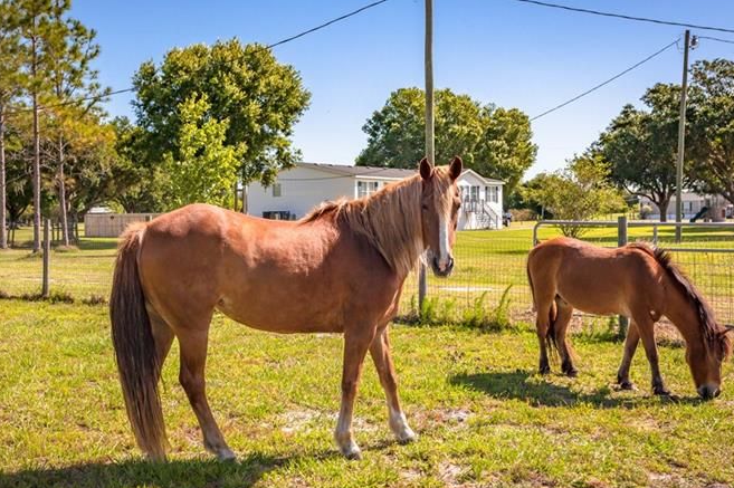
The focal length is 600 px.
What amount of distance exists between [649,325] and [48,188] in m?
39.7

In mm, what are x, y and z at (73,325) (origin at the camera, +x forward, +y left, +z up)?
(9039, 4483, -1244)

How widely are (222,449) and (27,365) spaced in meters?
3.68

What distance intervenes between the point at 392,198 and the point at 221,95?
97.9 feet

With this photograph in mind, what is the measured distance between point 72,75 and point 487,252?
20653mm

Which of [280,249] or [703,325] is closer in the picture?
[280,249]

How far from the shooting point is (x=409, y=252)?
176 inches

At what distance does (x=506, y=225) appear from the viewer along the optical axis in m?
59.1

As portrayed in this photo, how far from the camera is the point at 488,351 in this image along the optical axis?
7639 mm

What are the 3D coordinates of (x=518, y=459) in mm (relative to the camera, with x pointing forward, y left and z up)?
(4161, -1050, -1492)

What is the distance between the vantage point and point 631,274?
6.20 metres

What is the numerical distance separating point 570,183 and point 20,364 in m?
21.4

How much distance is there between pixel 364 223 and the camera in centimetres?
457

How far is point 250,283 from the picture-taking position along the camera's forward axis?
4238 mm

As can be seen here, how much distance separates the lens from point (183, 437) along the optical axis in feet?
15.3

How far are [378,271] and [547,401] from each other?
2.35 meters

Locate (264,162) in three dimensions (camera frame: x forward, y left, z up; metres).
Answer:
(35.95, 6.14, 4.86)

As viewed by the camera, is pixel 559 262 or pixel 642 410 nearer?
pixel 642 410

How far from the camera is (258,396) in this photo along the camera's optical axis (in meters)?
5.62

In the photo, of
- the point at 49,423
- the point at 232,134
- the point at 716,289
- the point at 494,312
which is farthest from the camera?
the point at 232,134

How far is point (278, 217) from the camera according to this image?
46.5 meters

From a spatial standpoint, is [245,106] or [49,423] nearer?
[49,423]

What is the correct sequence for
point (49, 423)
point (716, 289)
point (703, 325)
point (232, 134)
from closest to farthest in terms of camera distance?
point (49, 423) < point (703, 325) < point (716, 289) < point (232, 134)
